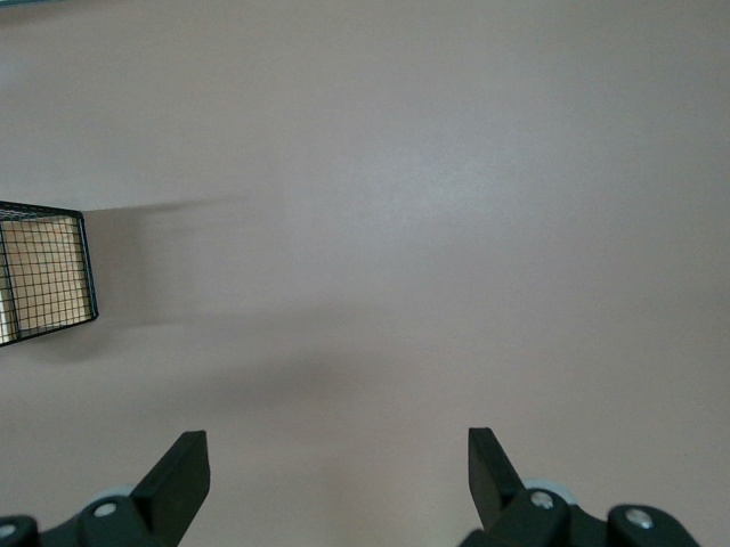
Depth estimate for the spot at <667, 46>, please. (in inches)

23.8

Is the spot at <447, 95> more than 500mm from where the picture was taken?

Yes.

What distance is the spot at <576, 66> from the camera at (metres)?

0.607

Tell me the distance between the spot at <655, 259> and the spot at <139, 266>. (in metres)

0.742

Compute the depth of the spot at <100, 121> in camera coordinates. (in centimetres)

61.7

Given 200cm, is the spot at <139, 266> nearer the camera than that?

Yes.

